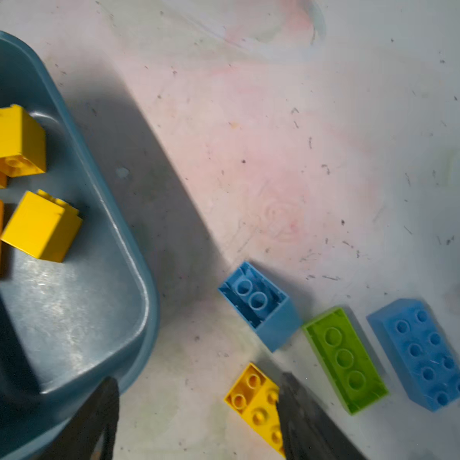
If the arm is centered on the blue lego at (403, 324) and needs to be centered on the green brick at (331, 336), does it move right or left in the camera view?
left

If the green brick at (331, 336) and the blue lego at (403, 324) swapped places, would the green brick at (331, 336) end up farther left in the picture?
no

